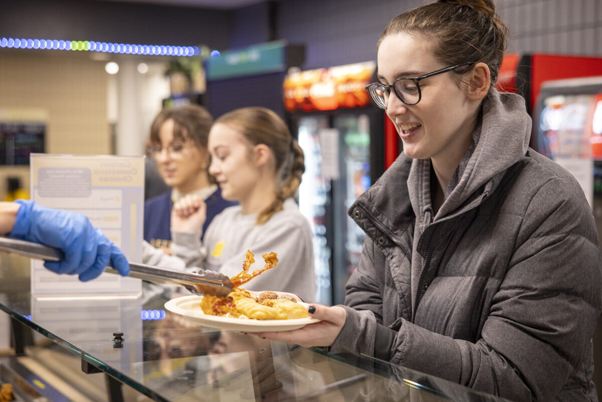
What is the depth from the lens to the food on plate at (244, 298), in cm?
133.2
